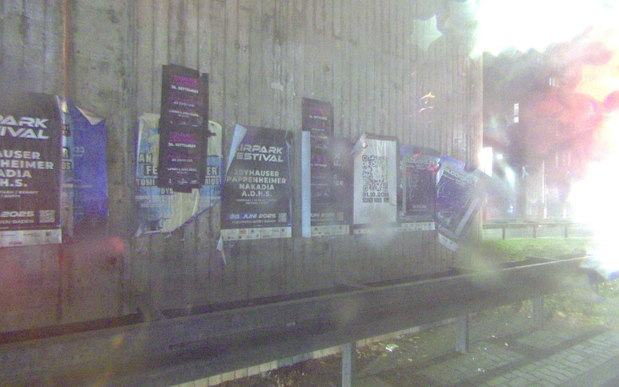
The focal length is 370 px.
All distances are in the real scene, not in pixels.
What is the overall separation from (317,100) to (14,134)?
211 centimetres

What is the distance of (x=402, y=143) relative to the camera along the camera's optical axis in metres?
3.73

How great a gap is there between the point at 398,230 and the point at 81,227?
108 inches

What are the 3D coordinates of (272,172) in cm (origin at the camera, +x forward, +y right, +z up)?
(293, -30, 16)

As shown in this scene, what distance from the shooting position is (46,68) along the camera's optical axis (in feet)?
6.96

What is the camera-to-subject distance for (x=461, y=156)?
428cm

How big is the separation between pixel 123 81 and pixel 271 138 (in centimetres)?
108

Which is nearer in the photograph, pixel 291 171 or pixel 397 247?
pixel 291 171

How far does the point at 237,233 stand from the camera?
9.02 ft

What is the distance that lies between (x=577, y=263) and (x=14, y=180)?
475 centimetres

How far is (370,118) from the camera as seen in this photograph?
138 inches

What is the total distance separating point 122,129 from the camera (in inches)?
91.4

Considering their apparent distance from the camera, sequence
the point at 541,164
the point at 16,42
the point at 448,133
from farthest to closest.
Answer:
the point at 541,164 > the point at 448,133 > the point at 16,42

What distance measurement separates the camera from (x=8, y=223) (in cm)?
200

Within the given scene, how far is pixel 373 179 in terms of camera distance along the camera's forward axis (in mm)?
3498

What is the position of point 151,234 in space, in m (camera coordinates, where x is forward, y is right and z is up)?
(2.41, -1.05, -0.26)

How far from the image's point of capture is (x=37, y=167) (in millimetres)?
2072

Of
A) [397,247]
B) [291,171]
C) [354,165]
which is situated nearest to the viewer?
[291,171]

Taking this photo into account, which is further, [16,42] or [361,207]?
[361,207]

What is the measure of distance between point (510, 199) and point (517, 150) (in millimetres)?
5932

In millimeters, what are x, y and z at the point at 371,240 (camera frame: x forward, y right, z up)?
(3523, 587, -434)

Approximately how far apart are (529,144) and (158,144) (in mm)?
49665

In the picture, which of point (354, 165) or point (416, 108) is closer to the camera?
point (354, 165)
